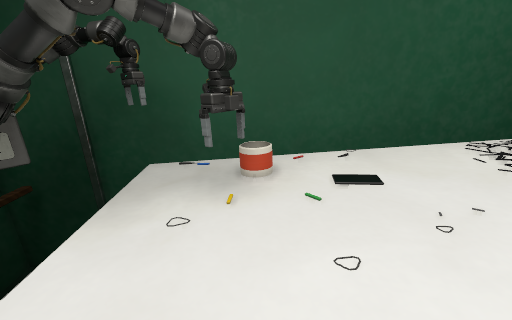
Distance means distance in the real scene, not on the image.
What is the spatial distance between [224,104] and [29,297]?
0.52 metres

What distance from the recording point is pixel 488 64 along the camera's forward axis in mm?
1483

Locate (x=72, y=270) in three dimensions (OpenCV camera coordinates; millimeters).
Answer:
(-347, 209, 460)

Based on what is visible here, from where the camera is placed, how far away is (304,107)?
145.8 centimetres

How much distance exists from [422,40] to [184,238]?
1.66m

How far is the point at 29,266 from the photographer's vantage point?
159.4 centimetres

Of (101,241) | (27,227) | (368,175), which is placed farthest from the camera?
(27,227)

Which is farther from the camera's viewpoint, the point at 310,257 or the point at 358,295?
the point at 310,257

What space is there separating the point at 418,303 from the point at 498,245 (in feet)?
0.85

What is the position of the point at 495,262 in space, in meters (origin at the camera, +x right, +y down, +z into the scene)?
(0.422, 0.181, 0.429)

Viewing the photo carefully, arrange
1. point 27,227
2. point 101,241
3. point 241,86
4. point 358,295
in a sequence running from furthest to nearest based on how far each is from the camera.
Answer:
point 27,227 → point 241,86 → point 101,241 → point 358,295

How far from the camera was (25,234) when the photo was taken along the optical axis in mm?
1531

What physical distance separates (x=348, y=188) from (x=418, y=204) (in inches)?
7.24

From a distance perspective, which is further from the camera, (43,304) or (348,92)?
(348,92)

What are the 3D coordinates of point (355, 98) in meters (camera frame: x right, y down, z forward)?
(0.602, -0.372, 1.470)

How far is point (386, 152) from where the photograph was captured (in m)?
1.11

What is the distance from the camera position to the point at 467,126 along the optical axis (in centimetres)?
158.8

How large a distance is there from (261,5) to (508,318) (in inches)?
56.68

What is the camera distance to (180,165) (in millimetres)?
1066

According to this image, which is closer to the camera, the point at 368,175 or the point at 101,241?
the point at 101,241

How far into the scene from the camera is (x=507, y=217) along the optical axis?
561 mm

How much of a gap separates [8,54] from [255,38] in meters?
1.07

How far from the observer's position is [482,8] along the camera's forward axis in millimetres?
1387
